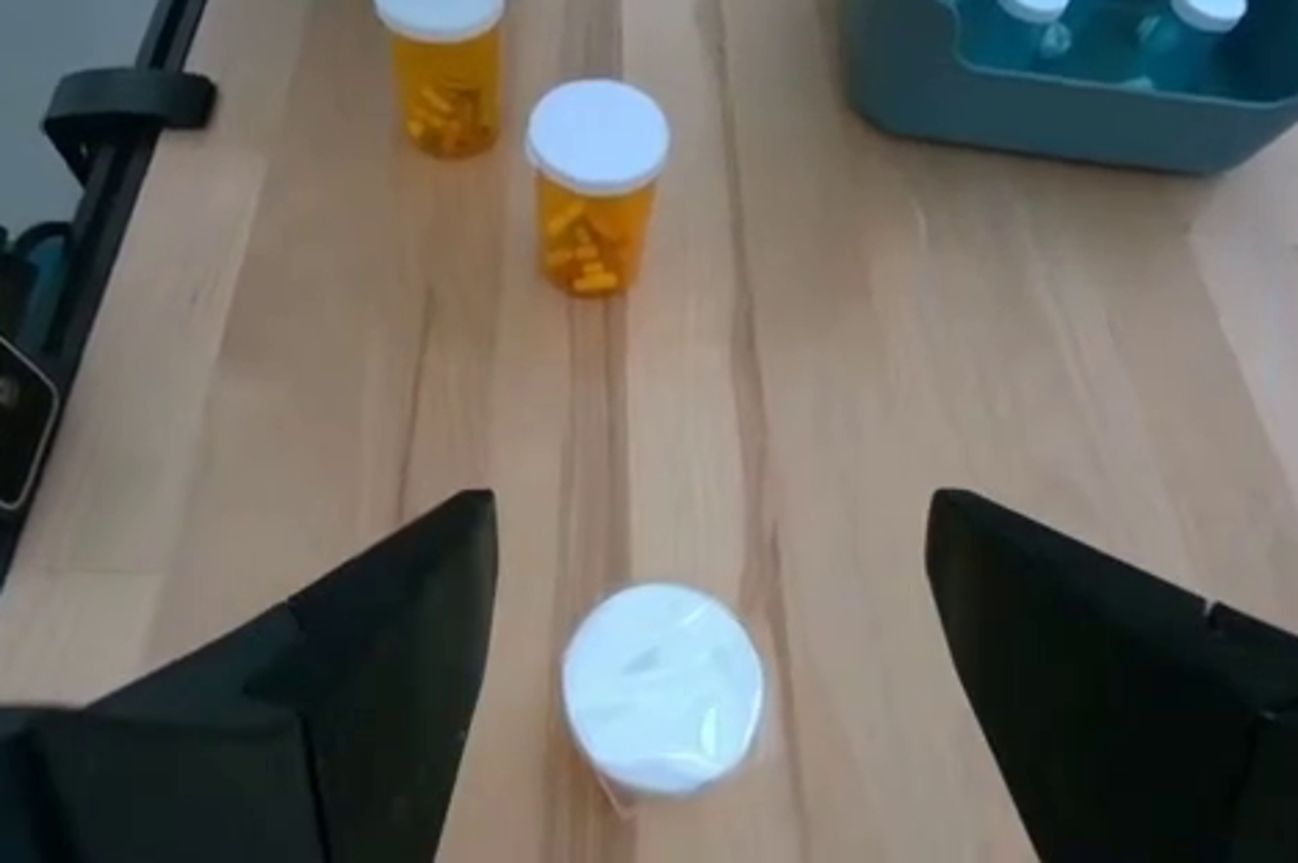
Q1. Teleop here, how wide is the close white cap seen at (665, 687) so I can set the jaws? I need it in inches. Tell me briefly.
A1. The estimated width of the close white cap seen at (665, 687) is 1.7 inches.

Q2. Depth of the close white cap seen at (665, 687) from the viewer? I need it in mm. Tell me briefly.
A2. The range from the camera to the close white cap seen at (665, 687) is 197 millimetres.

